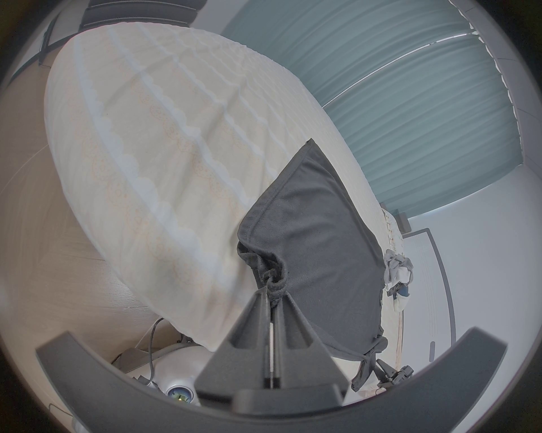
- How far is the spot at pixel (x=282, y=81) from where the picture was taken?
[A] 49 centimeters [B] 12 centimeters [C] 24 centimeters
- A
- How far is the spot at pixel (x=243, y=83) from where the picture was taken?
[A] 25 centimeters [B] 47 centimeters
- A
- How far is the spot at pixel (x=355, y=227) from where the picture was taken?
[A] 35 centimeters [B] 19 centimeters
- A
- How far is the spot at pixel (x=150, y=242) from where the picture was taken?
[A] 9 centimeters [B] 17 centimeters [C] 60 centimeters [D] 32 centimeters
- A
- How far is the spot at pixel (x=387, y=303) from where the picture was taken?
[A] 50 centimeters [B] 93 centimeters [C] 171 centimeters
- A
- How far is the spot at pixel (x=391, y=126) from where the picture was taken?
[A] 109 centimeters [B] 187 centimeters
- A
- How far is the spot at pixel (x=358, y=198) from me, looking through this camera?
[A] 34 centimeters [B] 21 centimeters [C] 54 centimeters
- C
- So how far is the spot at pixel (x=358, y=198) from the spot at pixel (x=282, y=81)?
[A] 38 centimeters [B] 138 centimeters [C] 90 centimeters [D] 59 centimeters
- D
